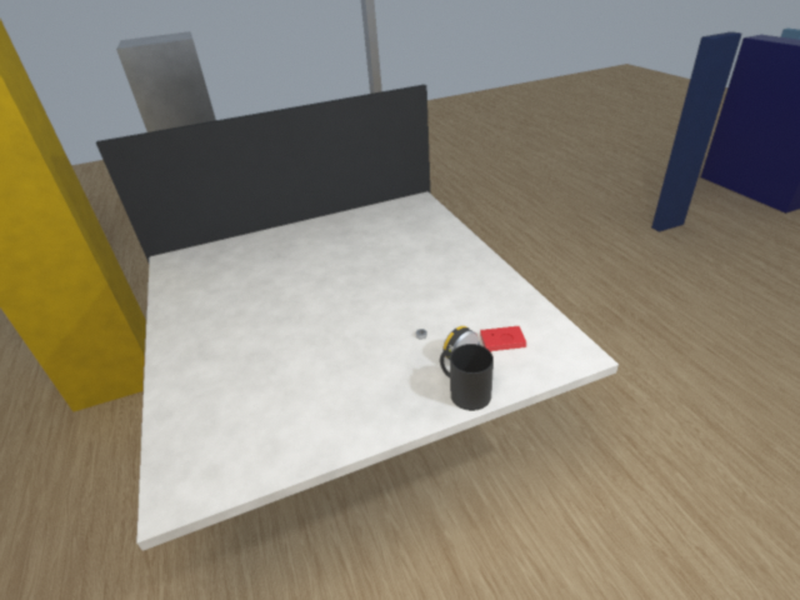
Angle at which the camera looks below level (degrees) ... 37
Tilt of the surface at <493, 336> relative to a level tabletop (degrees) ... 0
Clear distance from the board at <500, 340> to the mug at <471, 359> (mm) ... 95
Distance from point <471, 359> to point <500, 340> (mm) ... 143
